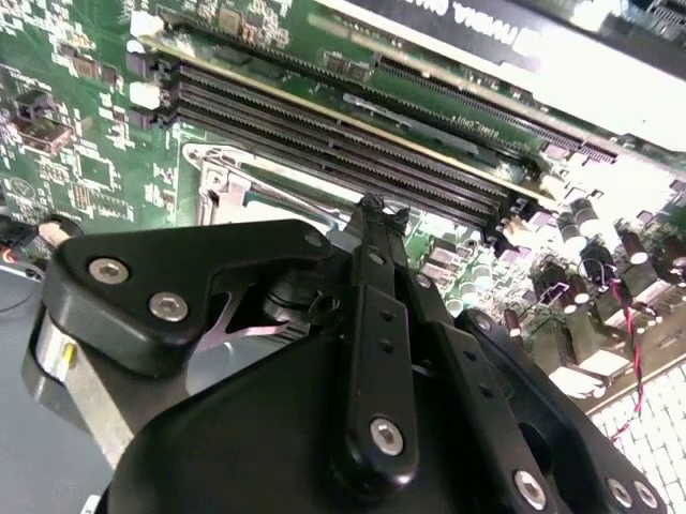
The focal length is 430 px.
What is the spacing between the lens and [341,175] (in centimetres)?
17.1

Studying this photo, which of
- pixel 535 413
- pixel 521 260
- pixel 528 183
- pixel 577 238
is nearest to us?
pixel 535 413

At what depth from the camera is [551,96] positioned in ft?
0.247

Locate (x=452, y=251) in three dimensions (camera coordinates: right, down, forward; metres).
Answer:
(0.049, -0.002, 0.187)

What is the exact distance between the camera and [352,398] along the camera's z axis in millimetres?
65

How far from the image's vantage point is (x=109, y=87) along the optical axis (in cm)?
16.5

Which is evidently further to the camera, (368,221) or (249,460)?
(368,221)

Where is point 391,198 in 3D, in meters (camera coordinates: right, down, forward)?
(0.021, -0.023, 0.174)

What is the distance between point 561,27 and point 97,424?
100mm

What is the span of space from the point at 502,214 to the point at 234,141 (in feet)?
0.362

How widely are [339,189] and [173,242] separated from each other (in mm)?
102

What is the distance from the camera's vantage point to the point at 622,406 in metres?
0.185

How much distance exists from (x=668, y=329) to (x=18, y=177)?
0.993ft

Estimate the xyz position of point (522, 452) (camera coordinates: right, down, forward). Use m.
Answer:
(0.030, 0.033, 0.070)

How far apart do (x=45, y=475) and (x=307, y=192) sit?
172mm

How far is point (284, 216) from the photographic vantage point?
185 mm

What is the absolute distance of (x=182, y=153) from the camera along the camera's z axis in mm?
180

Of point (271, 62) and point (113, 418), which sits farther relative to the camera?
point (271, 62)

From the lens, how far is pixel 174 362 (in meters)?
0.071

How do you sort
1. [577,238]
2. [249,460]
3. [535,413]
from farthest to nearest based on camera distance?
[577,238], [535,413], [249,460]

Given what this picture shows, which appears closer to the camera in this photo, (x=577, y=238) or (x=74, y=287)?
(x=74, y=287)

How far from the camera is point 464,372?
0.275 feet

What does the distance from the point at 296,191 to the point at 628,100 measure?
0.128 m
